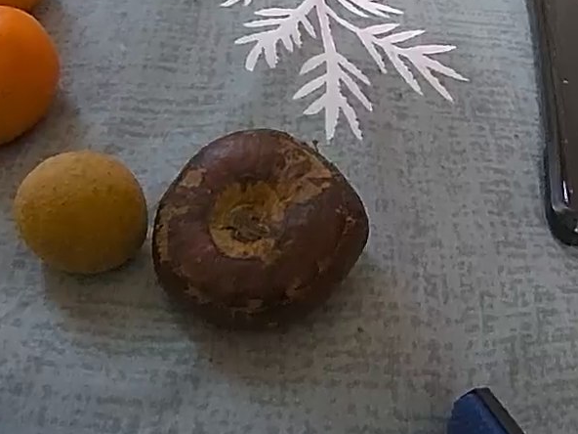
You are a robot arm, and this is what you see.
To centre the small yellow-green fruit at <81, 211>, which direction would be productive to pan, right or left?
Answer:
Left.
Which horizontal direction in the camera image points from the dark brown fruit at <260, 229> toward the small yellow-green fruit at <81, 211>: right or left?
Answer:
Left.
